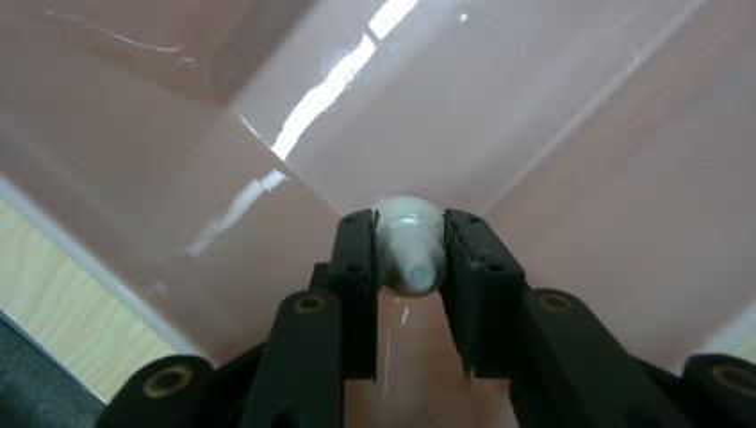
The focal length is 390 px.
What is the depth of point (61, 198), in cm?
6.8
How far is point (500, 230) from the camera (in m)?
0.185
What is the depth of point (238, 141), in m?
0.172
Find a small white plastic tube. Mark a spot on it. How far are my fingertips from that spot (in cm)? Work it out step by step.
Where the fingertips would meet: at (410, 240), depth ~ 11.4 cm
Small white plastic tube: at (410, 220), depth ~ 10.6 cm
Ahead = object depth - fingertip depth = 10.6 - 11.4 = -0.8 cm
Right of the fingertips ~ -0.1 cm
Down from the fingertips ~ -0.6 cm
Total distance = sqrt(ahead**2 + right**2 + down**2) = sqrt((-0.8)**2 + (-0.1)**2 + (-0.6)**2) = 1.0 cm
